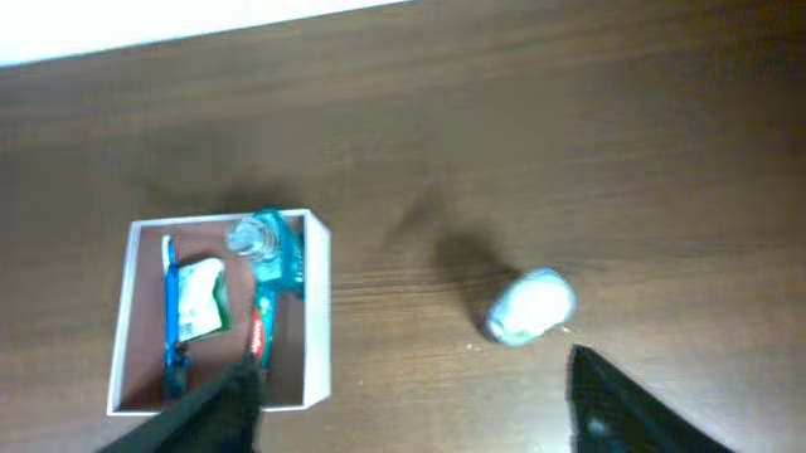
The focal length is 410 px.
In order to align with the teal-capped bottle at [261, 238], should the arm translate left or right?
Left.
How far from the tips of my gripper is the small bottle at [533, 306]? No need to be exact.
24 cm.
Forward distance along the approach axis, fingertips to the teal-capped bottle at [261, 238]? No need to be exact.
22 cm.
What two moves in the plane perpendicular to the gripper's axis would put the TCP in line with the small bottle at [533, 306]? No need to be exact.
10 cm right; 11 cm down.
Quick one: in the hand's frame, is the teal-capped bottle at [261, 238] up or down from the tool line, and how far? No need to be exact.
7 cm down.
